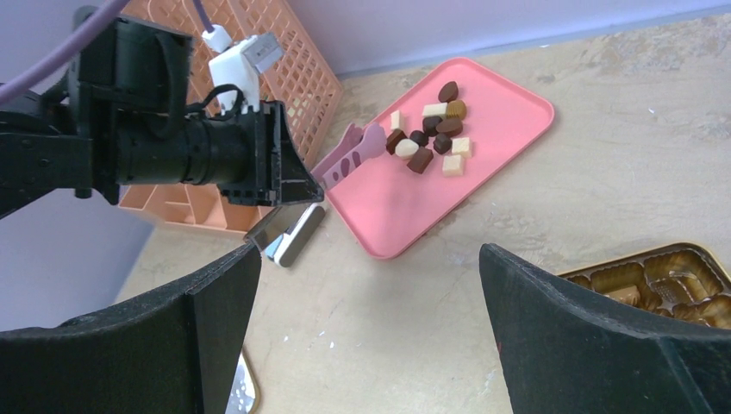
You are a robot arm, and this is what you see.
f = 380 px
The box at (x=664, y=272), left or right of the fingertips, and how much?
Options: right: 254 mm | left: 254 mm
right: 254 mm

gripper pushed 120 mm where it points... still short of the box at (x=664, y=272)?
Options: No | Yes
No

